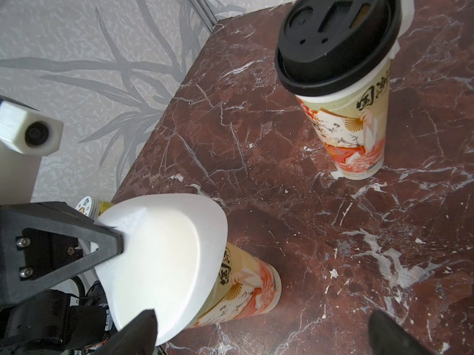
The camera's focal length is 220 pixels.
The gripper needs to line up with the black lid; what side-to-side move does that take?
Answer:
I'd say 1.8 inches right.
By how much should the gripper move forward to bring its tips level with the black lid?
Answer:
About 4.0 inches, forward only.
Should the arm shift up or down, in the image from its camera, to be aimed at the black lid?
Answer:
Shift up.
